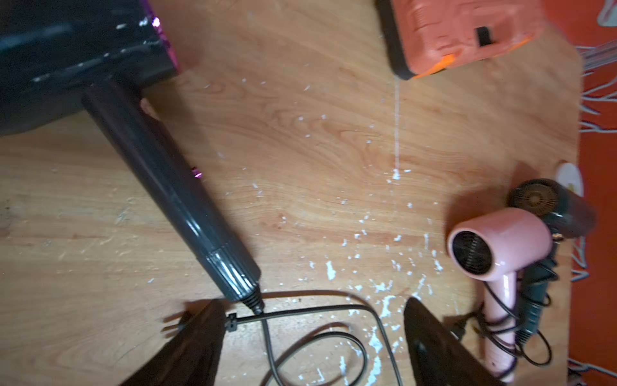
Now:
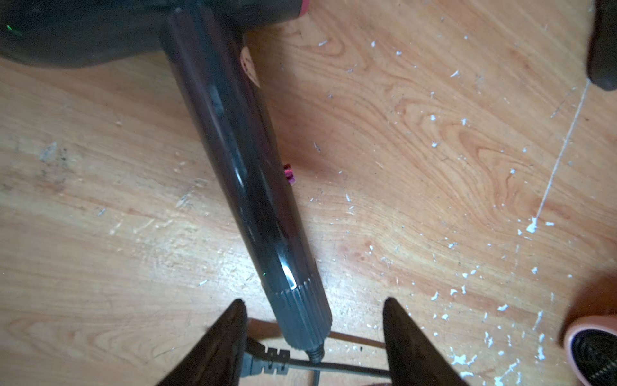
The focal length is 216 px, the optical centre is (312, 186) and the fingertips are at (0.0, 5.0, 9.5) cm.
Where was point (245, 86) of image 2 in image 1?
[147, 120]
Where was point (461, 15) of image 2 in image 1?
[299, 53]
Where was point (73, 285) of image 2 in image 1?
[27, 315]
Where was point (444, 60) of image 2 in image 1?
[297, 81]
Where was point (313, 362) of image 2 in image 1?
[257, 313]
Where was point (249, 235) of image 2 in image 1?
[177, 226]
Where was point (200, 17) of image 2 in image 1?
[109, 86]
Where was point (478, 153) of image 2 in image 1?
[340, 135]
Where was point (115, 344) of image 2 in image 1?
[77, 358]
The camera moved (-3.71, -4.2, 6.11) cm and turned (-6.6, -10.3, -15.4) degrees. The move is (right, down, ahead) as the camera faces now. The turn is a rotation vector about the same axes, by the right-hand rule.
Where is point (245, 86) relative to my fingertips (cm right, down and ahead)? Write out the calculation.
Match in image 1: (147, 120)
Lens distortion: small
With the camera's turn undone = (147, 120) rotated by (6.6, 10.3, 15.4) degrees = (219, 65)
Shift in x = 219 - 245 = -26 px
Pixels from centre = 219 - 312 = -93 px
Depth = (focal length * move right - pixels from centre * move ahead) / shift = (216 * (-3.71) - (-93) * 6.11) / (-26) = (-801.36 - (-568.23)) / (-26) = -233.13 / (-26) = 9.0 cm
Right of the camera: about -2.8 cm
Down from the camera: about -3.9 cm
Offset = (right, down, depth) - fingertips = (-2.8, -3.9, 9.0) - (0.0, 5.0, 9.5) = (-2.8, -8.9, -0.5) cm
Would the fingertips close on that exact spot? no
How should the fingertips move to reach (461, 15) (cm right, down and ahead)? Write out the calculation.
Match in image 1: (299, 53)
Lens distortion: small
With the camera's turn undone = (299, 53) rotated by (6.6, 10.3, 15.4) degrees = (381, 20)
Shift in x = 381 - 461 = -80 px
Pixels from centre = 381 - 312 = 69 px
Depth = (focal length * move right - pixels from centre * move ahead) / shift = (216 * (-3.71) - 69 * 6.11) / (-80) = (-801.36 - 421.59) / (-80) = -1222.95 / (-80) = 15.3 cm
Right of the camera: about 10.6 cm
Down from the camera: about -11.4 cm
Offset = (right, down, depth) - fingertips = (10.6, -11.4, 15.3) - (0.0, 5.0, 9.5) = (10.6, -16.4, 5.8) cm
Would the fingertips close on that exact spot? no
